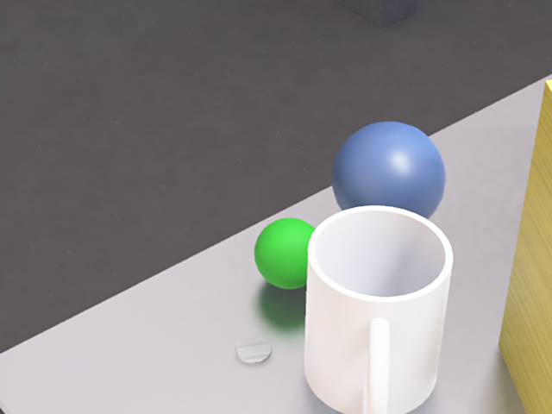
(1) Distance of the ball seen at column 389, row 170 from the lens in cm? Answer in JSON.
Solution: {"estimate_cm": 67.8}
(2) Estimate the extra distance from the camera to the spot at pixel column 343, row 186 compared with the mug seen at column 375, row 324. Give it in cm. Answer in JSON.
Solution: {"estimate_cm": 12.9}
(3) Would the spot at pixel column 329, row 247 be farther from the viewpoint than the spot at pixel column 49, row 147? Answer in JSON.
Solution: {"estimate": false}
(4) Estimate depth: the spot at pixel column 341, row 388. Give it in cm. Answer in JSON.
Solution: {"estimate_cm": 60.5}
(5) Report the depth value at the spot at pixel column 427, row 389. Give it in cm. Answer in JSON.
Solution: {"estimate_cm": 61.9}
